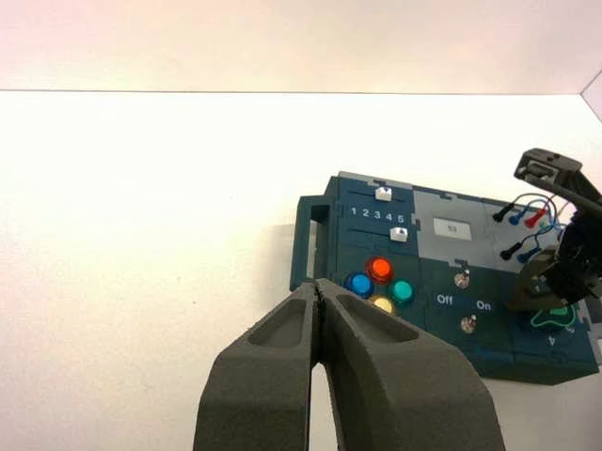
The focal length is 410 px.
The depth of pixel 426,88 exceeds that of pixel 226,21 by 19 cm.
The depth of pixel 269,61 is 65 cm.
Pixel 81,334 has a depth from the camera of 44 cm.
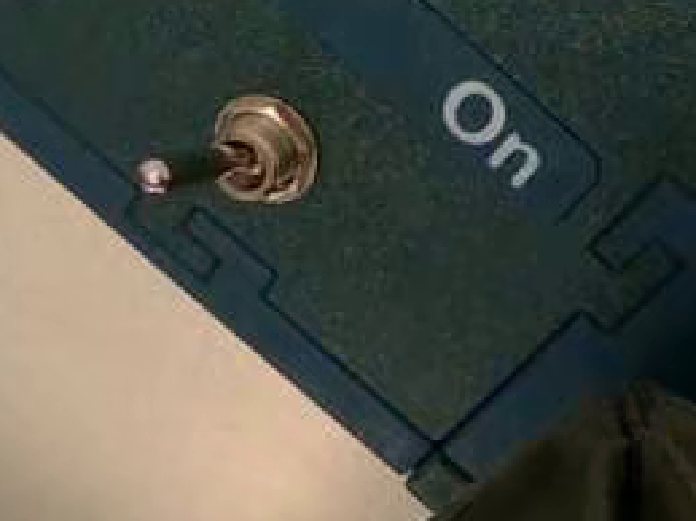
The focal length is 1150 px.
The depth of pixel 643,71 is 14 cm.
Pixel 589,87 has a depth from the camera of 15 cm.
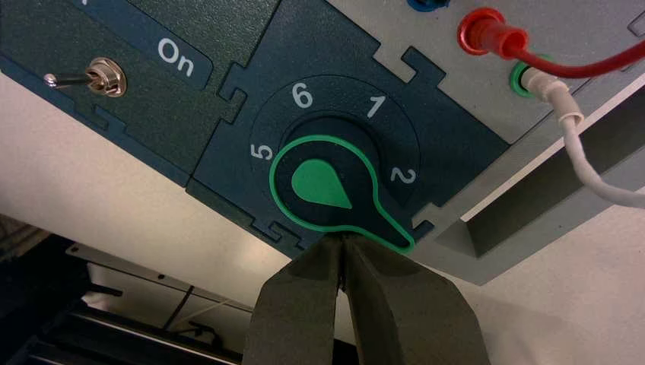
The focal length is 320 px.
The depth of pixel 309,90 is 12 cm.
Pixel 401,347 has a depth from the camera of 7 cm.
